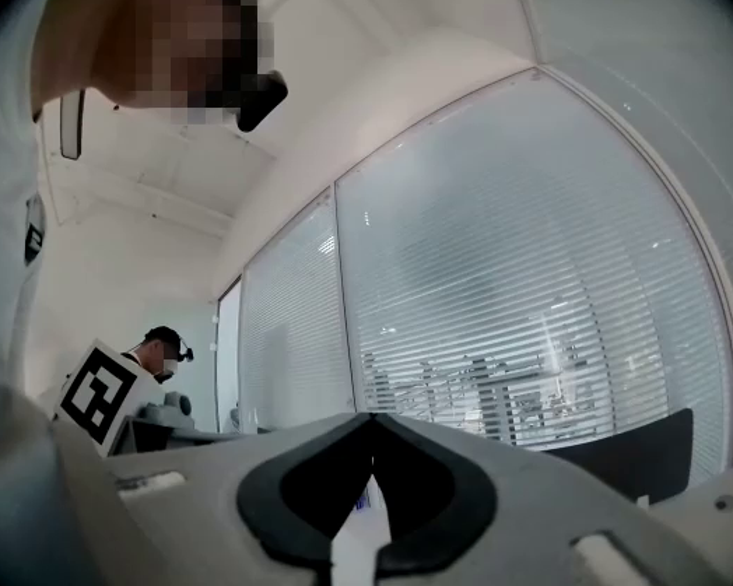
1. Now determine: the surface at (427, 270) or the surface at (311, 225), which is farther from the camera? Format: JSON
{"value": "surface at (311, 225)"}
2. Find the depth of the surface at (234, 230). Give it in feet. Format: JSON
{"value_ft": 6.8}
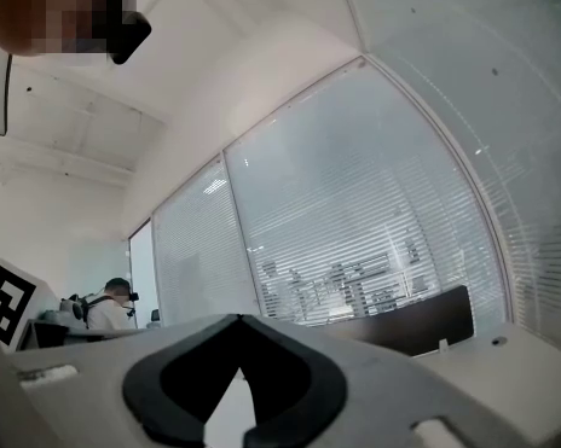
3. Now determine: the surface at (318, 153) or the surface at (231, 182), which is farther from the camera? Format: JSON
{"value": "surface at (231, 182)"}
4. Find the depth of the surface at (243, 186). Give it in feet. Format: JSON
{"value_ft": 3.8}
